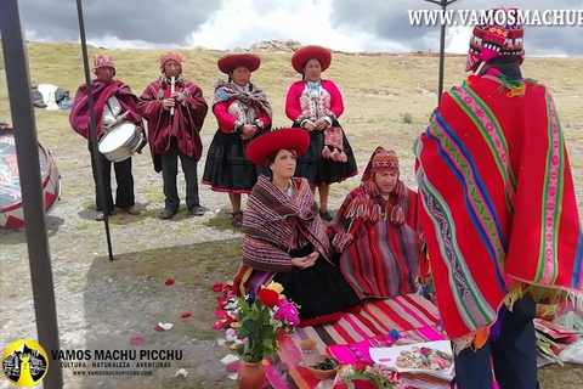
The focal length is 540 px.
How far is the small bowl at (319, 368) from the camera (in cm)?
293.0
